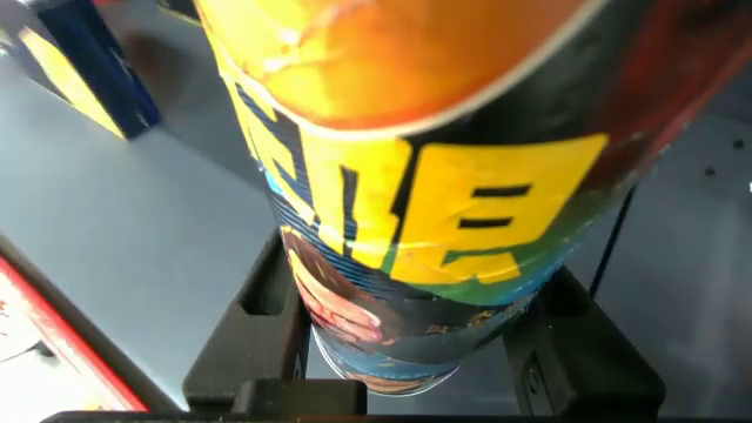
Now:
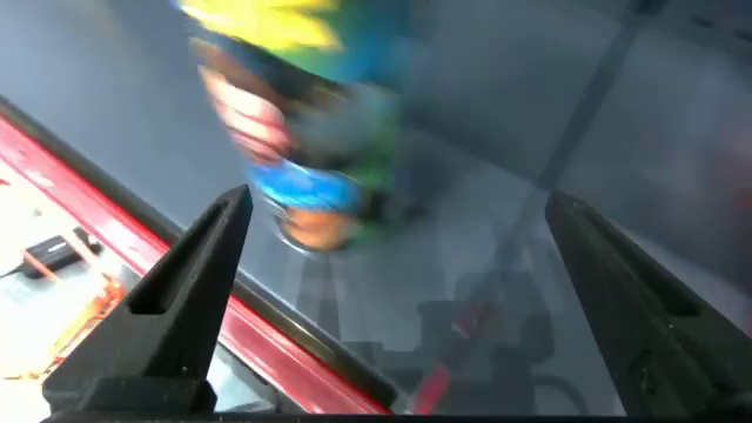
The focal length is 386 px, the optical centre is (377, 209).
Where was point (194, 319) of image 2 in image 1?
on the gripper
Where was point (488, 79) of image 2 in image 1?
hidden
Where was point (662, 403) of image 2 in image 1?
on the gripper
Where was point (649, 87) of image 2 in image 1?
[665, 235]
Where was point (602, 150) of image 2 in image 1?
[622, 310]
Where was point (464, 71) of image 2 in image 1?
hidden
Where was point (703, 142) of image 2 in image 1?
[729, 300]
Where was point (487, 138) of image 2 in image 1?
hidden
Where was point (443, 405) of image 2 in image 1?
out of view
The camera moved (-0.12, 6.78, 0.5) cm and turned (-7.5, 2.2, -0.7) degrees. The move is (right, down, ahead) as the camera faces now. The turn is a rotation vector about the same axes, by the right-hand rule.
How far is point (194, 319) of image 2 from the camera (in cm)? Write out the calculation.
Match in image 1: it moves with the camera, so can't triangulate
Depth by eye: about 8.2 cm
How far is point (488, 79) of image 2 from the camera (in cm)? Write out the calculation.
Match in image 1: hidden, so can't triangulate
Depth by eye: about 25.9 cm
